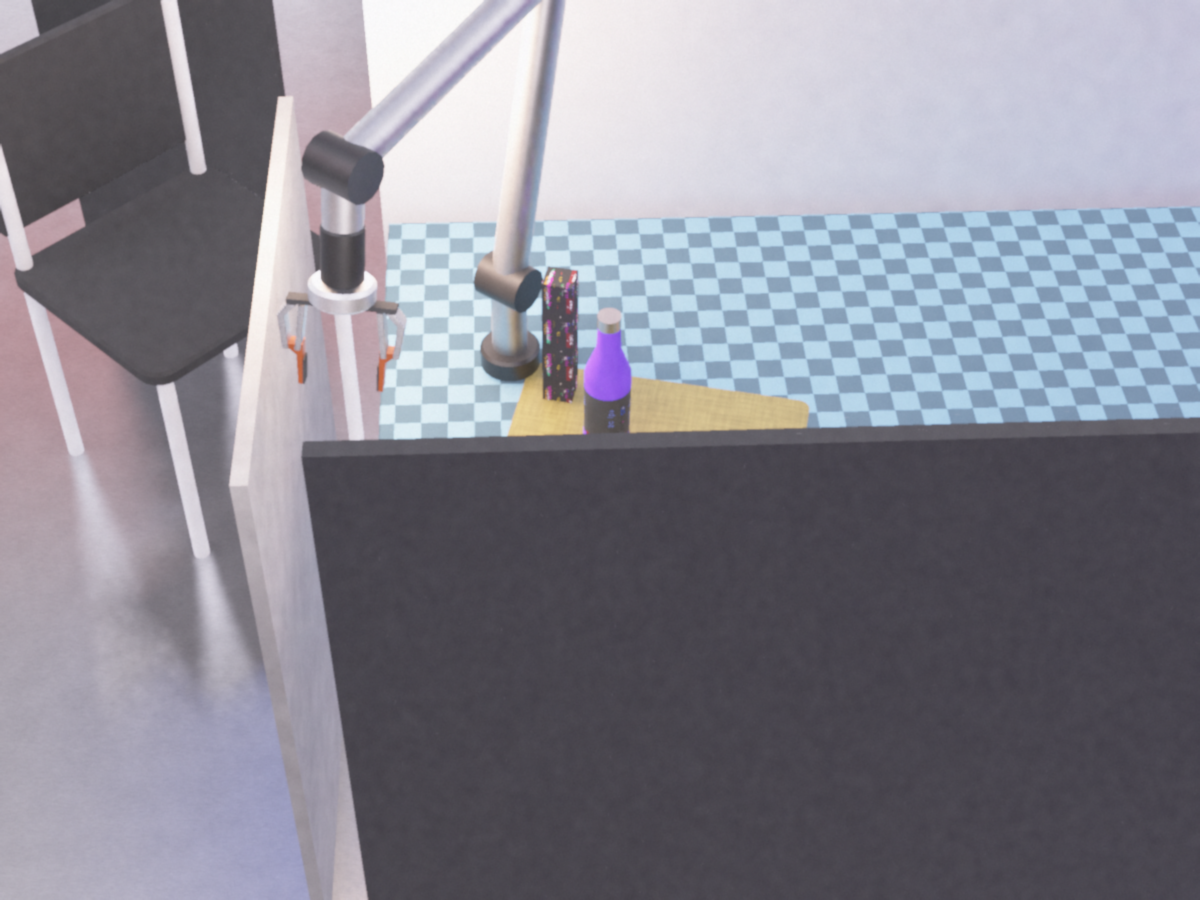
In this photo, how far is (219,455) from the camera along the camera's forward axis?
11.153ft

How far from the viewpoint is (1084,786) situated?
201.8 centimetres

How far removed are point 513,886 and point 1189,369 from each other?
3.862ft

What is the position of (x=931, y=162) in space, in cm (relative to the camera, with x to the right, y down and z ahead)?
(50.0, -43.3, 266.8)

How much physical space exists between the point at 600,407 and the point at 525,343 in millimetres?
214

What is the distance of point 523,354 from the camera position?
2.415m

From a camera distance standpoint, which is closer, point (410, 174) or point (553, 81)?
point (553, 81)

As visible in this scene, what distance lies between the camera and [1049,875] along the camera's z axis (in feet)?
7.070

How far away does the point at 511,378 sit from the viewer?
2.419 m

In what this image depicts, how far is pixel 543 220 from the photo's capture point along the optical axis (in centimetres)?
267.8

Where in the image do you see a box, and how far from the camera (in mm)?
[560, 334], 2314 mm

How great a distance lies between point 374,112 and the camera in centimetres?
197.5

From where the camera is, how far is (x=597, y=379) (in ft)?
7.289

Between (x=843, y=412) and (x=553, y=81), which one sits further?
(x=843, y=412)

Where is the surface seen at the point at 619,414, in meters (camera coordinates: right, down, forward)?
(0.025, -0.045, 2.263)

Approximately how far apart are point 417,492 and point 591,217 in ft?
3.859

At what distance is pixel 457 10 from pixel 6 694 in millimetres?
1416

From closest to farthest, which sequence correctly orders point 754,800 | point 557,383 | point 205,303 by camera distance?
point 754,800 < point 557,383 < point 205,303
